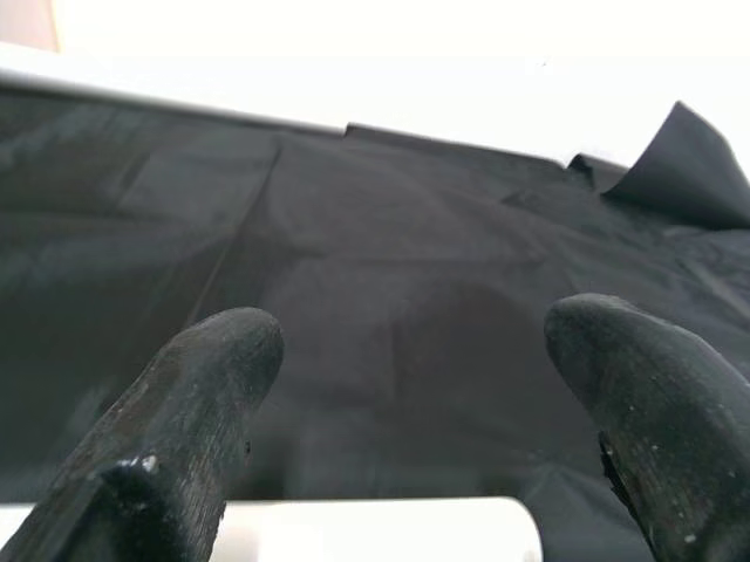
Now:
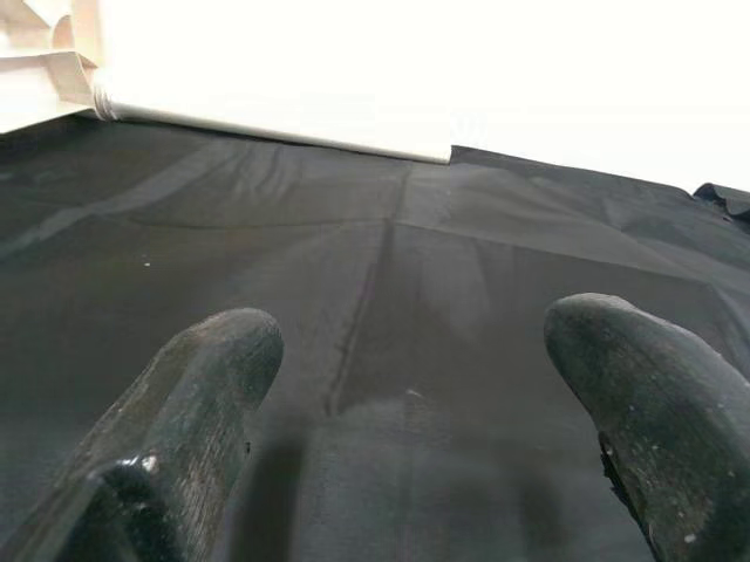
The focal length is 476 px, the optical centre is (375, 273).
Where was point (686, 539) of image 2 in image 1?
on the gripper
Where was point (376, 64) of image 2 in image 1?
[234, 41]
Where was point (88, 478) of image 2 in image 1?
on the gripper
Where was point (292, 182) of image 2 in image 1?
[127, 169]
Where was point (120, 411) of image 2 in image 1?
on the gripper
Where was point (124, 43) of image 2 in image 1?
out of view
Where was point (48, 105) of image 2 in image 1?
out of view
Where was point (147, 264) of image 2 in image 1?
out of view
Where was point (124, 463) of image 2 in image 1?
on the gripper
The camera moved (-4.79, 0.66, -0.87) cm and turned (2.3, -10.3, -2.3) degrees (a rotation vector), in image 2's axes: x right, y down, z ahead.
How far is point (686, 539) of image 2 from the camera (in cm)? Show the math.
In image 1: it moves with the camera, so can't triangulate
Depth ~ 6.3 cm
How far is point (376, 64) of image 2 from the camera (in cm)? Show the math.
In image 1: (234, 41)
Lens distortion: small
With the camera's turn undone = (234, 41) rotated by (-2.3, 10.3, 2.3) degrees = (333, 68)
Disparity in x = 333 - 376 = -43 px
Pixels from centre = 333 - 375 = -42 px
Depth = (focal length * move right - pixels from centre * move ahead) / disparity = (476 * (-4.79) - (-42) * (-0.87)) / (-43) = (-2280.04 - 36.54) / (-43) = -2316.58 / (-43) = 53.9 cm
